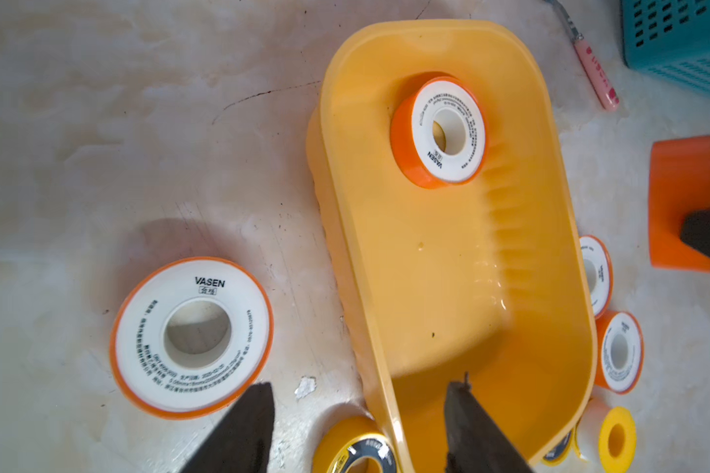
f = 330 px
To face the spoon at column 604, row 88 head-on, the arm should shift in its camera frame up.
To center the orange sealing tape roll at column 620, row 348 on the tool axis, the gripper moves 25.5 cm right and 15.5 cm down.
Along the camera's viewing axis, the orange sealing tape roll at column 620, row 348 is 31.1 cm out.
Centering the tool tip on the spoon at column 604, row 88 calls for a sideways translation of 25.8 cm right.
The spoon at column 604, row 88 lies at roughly 33.5 cm from the camera.
